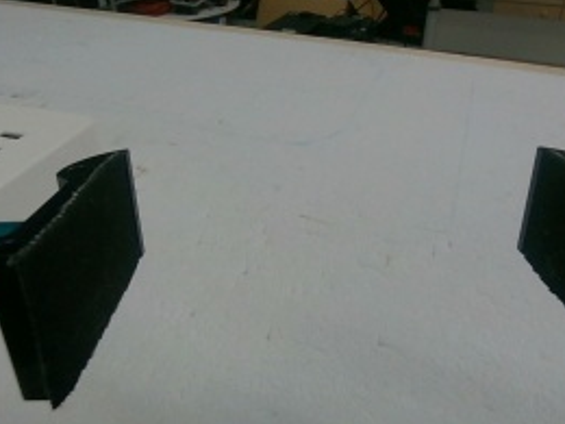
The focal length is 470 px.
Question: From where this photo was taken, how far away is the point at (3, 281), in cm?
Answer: 6.3 cm

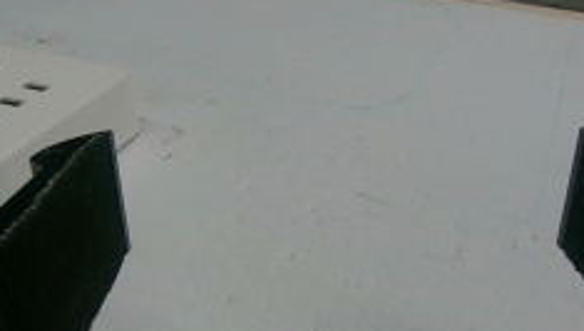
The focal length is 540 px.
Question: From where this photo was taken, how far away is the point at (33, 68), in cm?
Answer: 23.9 cm

